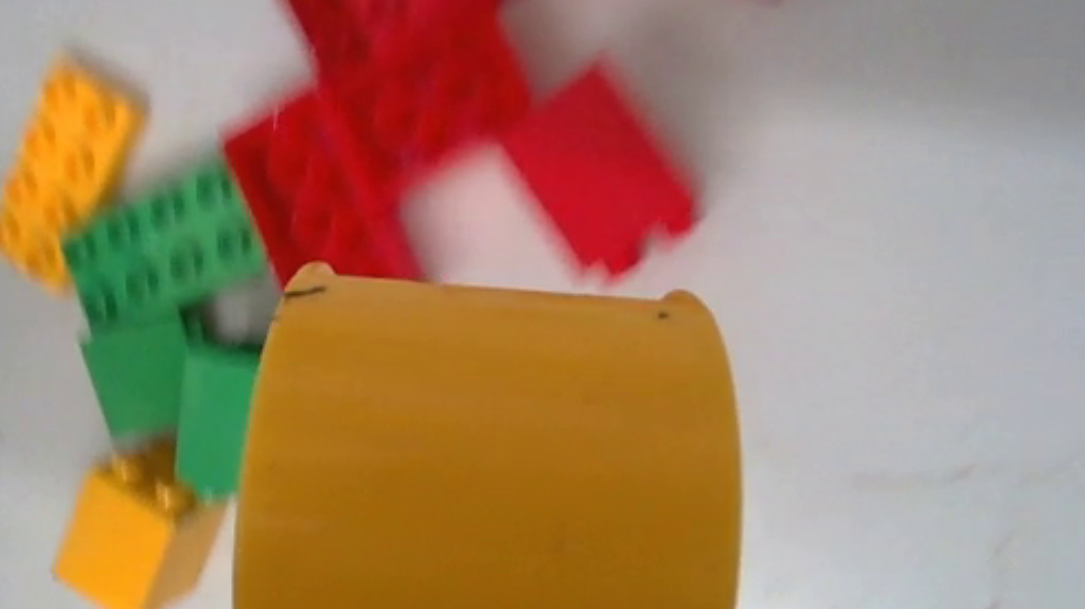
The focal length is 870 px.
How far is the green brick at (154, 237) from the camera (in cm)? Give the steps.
Real size ≈ 3.3 cm
Edges: (137, 199), (186, 305)
Size in pixels = √((186 − 137)² + (305 − 199)²) = 117 px
Depth = focal length × real size / size in pixels = 870 × 3.3 / 117 = 24.5 cm
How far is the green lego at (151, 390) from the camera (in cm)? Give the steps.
Real size ≈ 3.0 cm
Edges: (139, 325), (160, 431)
Size in pixels = √((160 − 139)² + (431 − 325)²) = 108 px
Depth = focal length × real size / size in pixels = 870 × 3.0 / 108 = 24.2 cm
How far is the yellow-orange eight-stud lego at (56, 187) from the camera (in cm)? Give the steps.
Real size ≈ 6.4 cm
Edges: (20, 270), (104, 78)
Size in pixels = √((104 − 20)² + (270 − 78)²) = 210 px
Depth = focal length × real size / size in pixels = 870 × 6.4 / 210 = 26.5 cm
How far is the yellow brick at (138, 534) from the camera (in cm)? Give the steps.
Real size ≈ 4.5 cm
Edges: (102, 608), (171, 470)
Size in pixels = √((171 − 102)² + (608 − 470)²) = 154 px
Depth = focal length × real size / size in pixels = 870 × 4.5 / 154 = 25.4 cm
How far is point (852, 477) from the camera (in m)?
0.21
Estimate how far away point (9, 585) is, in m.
0.30
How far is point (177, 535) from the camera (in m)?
0.24
